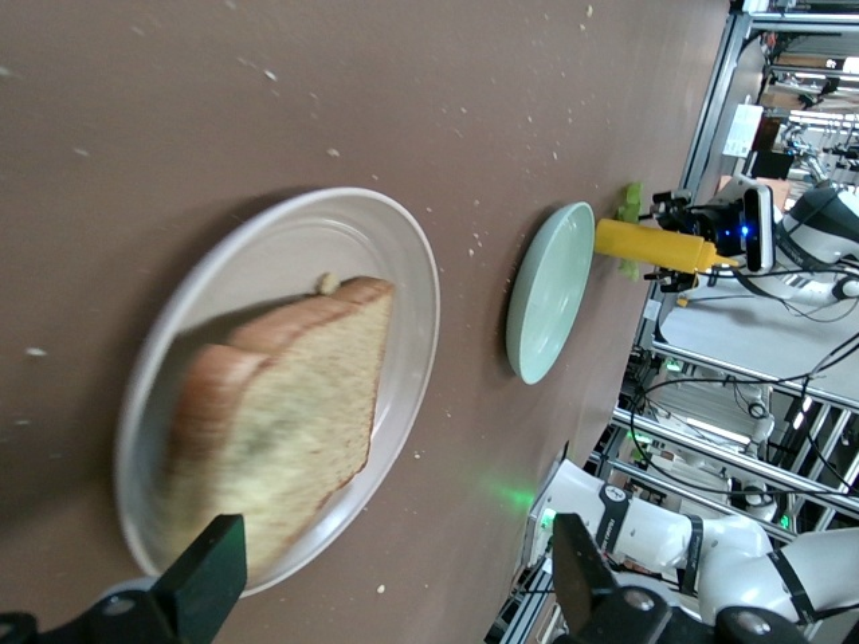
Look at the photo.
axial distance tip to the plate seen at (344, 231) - 10 centimetres.
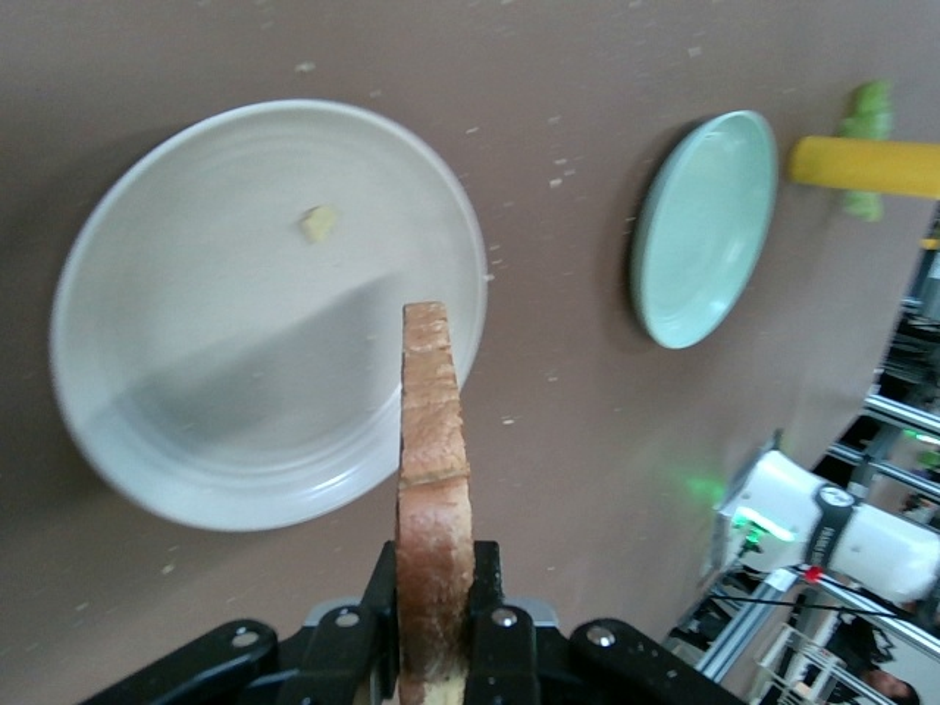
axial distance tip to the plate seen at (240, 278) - 9 centimetres.
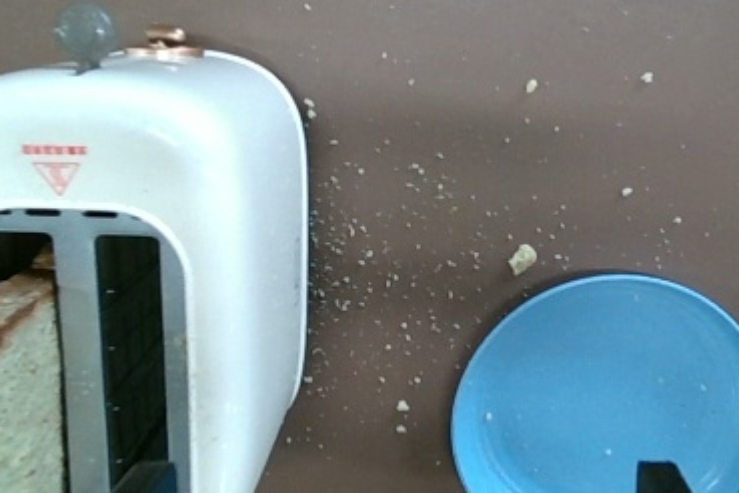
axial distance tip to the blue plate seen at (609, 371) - 32 centimetres.
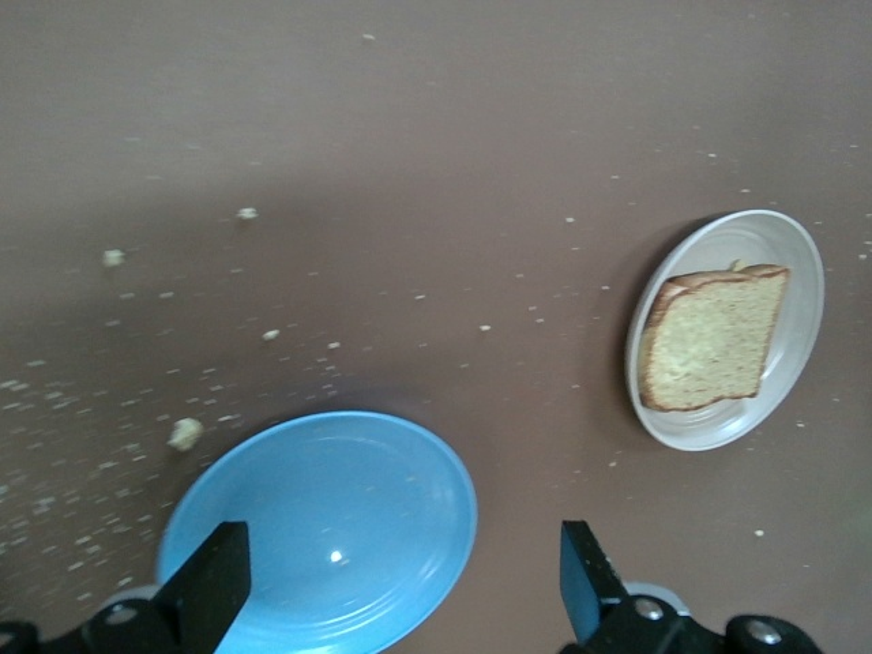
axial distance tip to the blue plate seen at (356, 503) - 18 centimetres.
